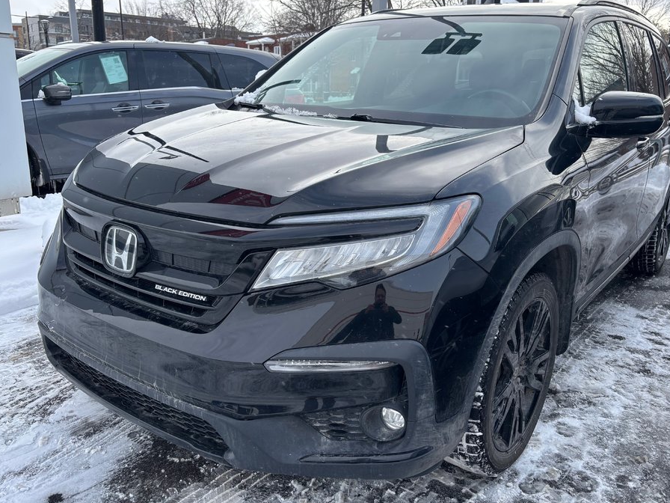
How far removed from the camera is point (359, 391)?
1715mm

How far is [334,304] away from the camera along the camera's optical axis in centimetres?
170

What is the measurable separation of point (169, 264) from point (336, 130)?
2.98 ft

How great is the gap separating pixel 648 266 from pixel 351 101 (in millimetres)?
3120

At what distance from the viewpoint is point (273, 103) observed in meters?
3.09

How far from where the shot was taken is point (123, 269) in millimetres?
1974

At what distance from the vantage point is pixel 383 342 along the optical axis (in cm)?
169

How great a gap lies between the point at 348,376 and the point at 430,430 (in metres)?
0.31

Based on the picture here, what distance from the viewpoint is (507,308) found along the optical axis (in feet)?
6.60

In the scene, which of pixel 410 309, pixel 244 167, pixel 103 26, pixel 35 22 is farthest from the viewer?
pixel 35 22

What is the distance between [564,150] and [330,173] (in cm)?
107

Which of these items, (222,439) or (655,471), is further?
(655,471)

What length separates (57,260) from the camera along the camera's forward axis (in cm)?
234

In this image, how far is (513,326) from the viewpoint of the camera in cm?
209

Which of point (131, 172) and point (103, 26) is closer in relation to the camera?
point (131, 172)

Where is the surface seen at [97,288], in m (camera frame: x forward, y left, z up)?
(2.10, 0.81, -0.13)

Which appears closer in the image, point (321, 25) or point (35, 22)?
point (321, 25)

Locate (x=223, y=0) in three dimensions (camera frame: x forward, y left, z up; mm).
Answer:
(56045, 10196, 23071)

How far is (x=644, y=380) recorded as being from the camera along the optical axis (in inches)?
123

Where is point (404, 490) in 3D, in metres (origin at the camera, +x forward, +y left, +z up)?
(2.24, -0.25, -0.87)

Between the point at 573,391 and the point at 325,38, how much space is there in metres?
2.41

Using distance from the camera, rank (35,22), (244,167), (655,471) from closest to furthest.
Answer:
(244,167), (655,471), (35,22)

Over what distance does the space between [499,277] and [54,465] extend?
5.96 feet
